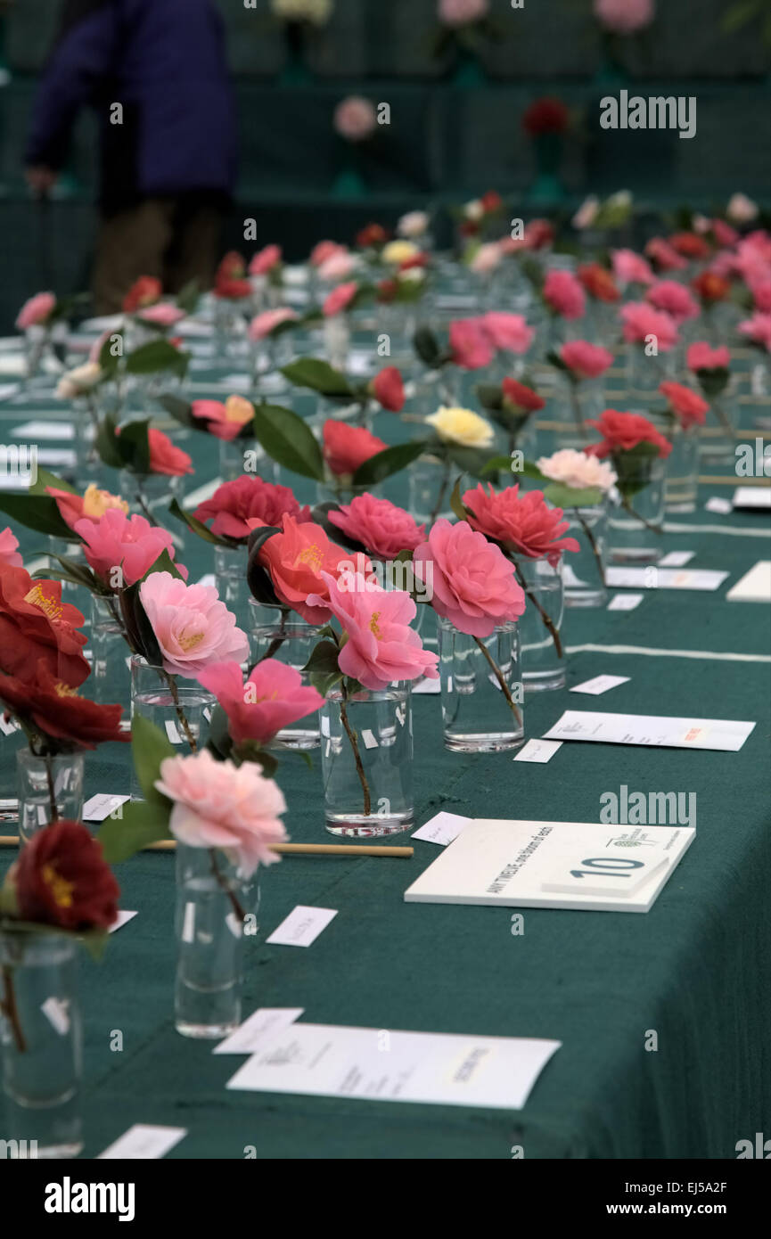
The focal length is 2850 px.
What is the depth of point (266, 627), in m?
2.237
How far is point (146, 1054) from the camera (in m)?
1.683
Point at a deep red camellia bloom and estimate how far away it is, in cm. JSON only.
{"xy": [248, 507], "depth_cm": 232.7}
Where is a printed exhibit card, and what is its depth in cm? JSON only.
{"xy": [398, 1066], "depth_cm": 165.5}
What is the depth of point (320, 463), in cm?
261.0
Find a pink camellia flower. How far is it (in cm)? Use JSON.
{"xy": [224, 807], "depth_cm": 161.2}
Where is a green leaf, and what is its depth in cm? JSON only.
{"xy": [288, 440], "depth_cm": 260.6}
